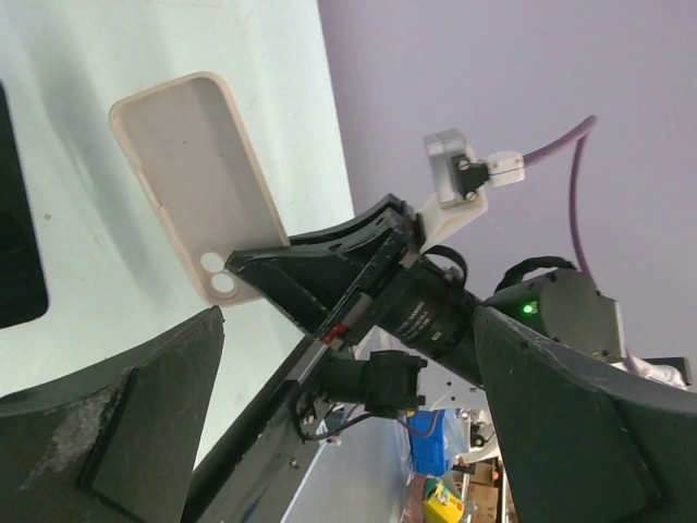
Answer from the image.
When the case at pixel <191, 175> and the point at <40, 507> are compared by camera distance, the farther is the case at pixel <191, 175>.
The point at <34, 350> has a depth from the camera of 256 millimeters.
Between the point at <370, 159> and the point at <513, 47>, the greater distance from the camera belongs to the point at <370, 159>.
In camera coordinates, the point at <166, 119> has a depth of 258 millimeters.
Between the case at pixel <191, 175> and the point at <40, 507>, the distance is 235 millimeters.
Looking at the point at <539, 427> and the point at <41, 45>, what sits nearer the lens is the point at <539, 427>.
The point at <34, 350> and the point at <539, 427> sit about 286 millimeters from each other.
